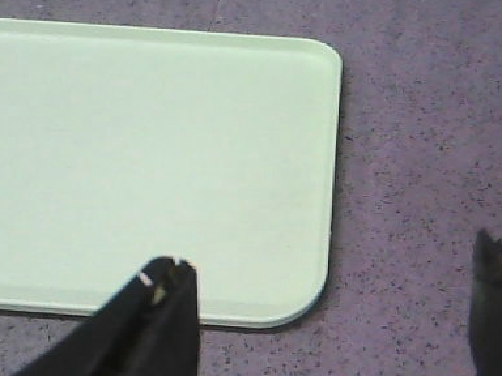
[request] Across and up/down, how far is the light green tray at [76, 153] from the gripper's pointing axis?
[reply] Move 16.2 cm left and 9.6 cm down.
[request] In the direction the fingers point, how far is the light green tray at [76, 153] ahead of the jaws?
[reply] Approximately 28.8 cm.
